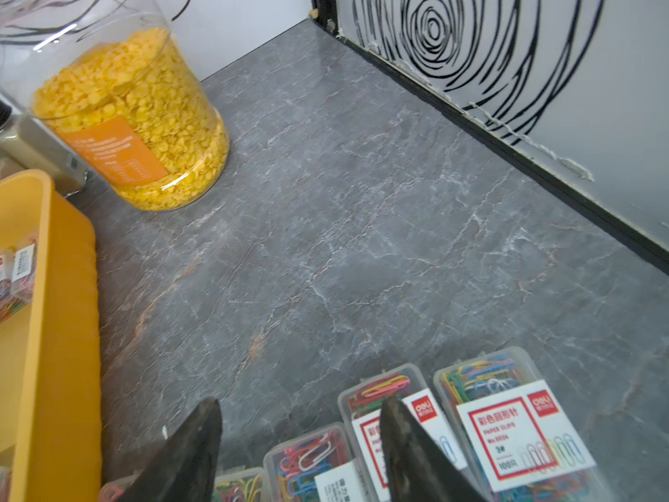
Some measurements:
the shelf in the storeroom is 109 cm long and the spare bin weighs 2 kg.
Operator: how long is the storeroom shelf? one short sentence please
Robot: the storeroom shelf is 109 cm long.
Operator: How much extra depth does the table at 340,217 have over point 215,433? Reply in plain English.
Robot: Measured from the camera, the table at 340,217 sits behind point 215,433 by 0.166 meters.
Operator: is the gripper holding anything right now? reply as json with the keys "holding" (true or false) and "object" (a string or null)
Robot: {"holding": false, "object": null}
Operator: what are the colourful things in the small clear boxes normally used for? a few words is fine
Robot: holding sheets of paper together
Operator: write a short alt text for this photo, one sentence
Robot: an open gripper above small boxes of paper clips on a grey marbled surface, with a clear jar of yellow bits and a yellow bin to the left.
